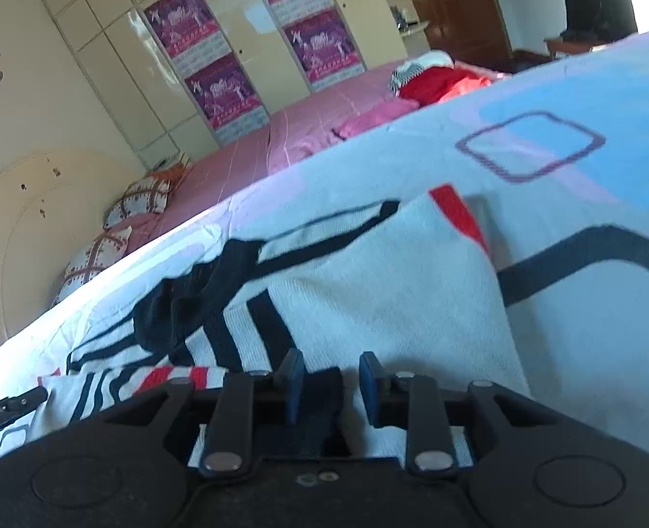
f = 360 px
The photo places the surface at (248, 316) at a depth of 24 centimetres.
From the surface at (93, 310) to the knitted sweater near (387, 294) it is 41 centimetres.
Checking the knitted sweater near (387, 294) against the surface at (93, 310), the farther from the camera turns out to be the surface at (93, 310).
The photo places the surface at (131, 218) at a depth of 149 centimetres.
Comparing the surface at (30, 279) and the surface at (220, 332), the smaller distance from the camera belongs to the surface at (220, 332).
The surface at (256, 317) appears at a camera distance of 23 centimetres.
